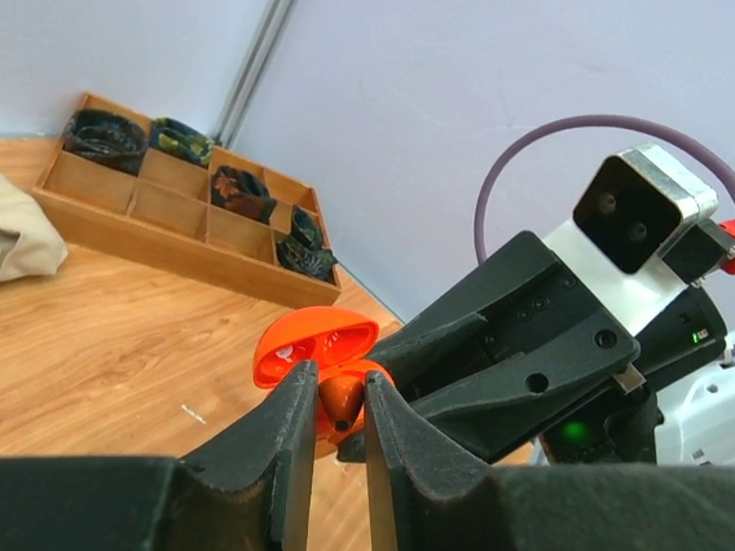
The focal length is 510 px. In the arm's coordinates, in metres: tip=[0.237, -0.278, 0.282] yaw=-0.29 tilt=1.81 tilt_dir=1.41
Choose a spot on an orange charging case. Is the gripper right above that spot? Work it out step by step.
Orange charging case: at (334, 336)
Where the gripper would land: below the picture
Gap right in the picture ≈ -0.001 m
Gap up in the picture ≈ 0.021 m
Picture right, in the arm's axes = (cos(yaw), sin(yaw)) = (cos(-0.29), sin(-0.29)) = (0.958, -0.286)
Picture up, in the arm's axes = (-sin(yaw), cos(yaw)) = (0.286, 0.958)
Move = gap right × picture right + gap up × picture up = -0.001 × (0.958, -0.286) + 0.021 × (0.286, 0.958) = (0.005, 0.020) m
New position = tip + move = (0.237, -0.278) + (0.005, 0.020) = (0.242, -0.258) m
Distance to move = √(0.005² + 0.020²) = 0.021 m
Lined up (within 0.02 m)? 0.021 ≥ 0.02, so no
